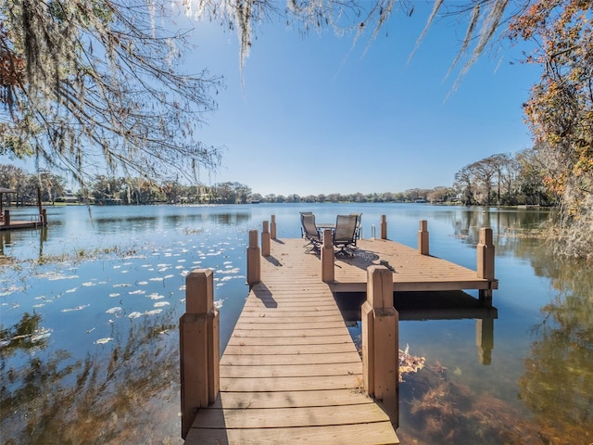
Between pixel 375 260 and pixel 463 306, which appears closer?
pixel 463 306

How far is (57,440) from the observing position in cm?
212

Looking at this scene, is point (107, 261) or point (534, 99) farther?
point (107, 261)

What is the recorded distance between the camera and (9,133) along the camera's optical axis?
9.16ft

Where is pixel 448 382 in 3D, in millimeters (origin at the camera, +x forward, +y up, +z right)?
(2803, -1671, 1594)

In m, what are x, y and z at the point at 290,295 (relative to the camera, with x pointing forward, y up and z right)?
(4.14, -1.12, -0.09)

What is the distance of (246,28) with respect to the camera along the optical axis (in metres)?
2.14

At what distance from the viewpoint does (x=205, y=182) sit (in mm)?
2877

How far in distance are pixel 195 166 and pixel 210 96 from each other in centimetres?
77

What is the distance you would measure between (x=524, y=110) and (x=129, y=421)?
691 centimetres

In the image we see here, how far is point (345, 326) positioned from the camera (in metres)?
3.08

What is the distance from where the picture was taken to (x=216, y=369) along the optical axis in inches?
73.9

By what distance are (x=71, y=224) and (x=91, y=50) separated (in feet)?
74.2

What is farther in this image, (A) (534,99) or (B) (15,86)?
(A) (534,99)

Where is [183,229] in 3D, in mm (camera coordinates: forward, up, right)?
(16750, -434, -7036)

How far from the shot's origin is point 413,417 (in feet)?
7.70

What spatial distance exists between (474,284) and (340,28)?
4.64 m

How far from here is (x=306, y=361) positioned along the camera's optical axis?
239 centimetres

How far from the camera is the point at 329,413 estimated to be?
5.71 ft

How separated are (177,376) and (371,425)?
2225mm

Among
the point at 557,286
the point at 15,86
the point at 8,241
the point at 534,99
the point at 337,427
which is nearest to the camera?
the point at 337,427

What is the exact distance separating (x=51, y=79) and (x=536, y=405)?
4.96 meters

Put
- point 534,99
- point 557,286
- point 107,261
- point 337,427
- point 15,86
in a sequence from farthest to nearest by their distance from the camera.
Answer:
point 107,261
point 557,286
point 534,99
point 15,86
point 337,427
